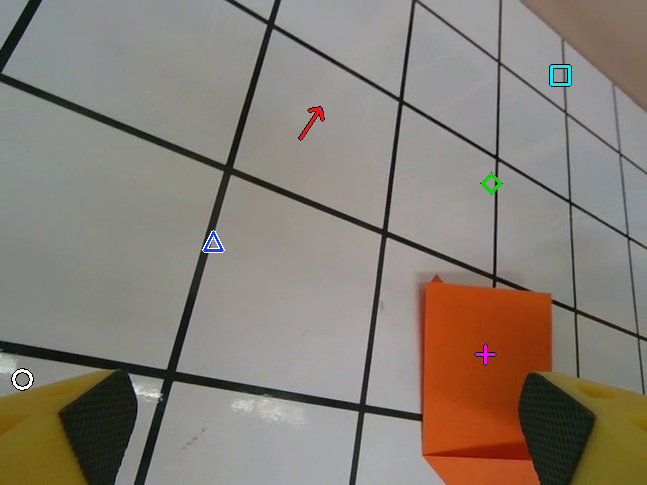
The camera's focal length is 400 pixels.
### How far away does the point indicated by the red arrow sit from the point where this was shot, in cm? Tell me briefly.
About 23.9 cm from the camera.

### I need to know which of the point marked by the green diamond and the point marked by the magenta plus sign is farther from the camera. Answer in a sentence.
The point marked by the green diamond, it's more distant.

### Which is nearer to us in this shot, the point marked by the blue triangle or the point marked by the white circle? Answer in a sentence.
It looks like the point marked by the white circle is nearer.

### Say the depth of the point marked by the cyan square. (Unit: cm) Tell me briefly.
About 40.5 cm.

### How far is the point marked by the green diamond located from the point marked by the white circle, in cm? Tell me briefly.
~30.5 cm

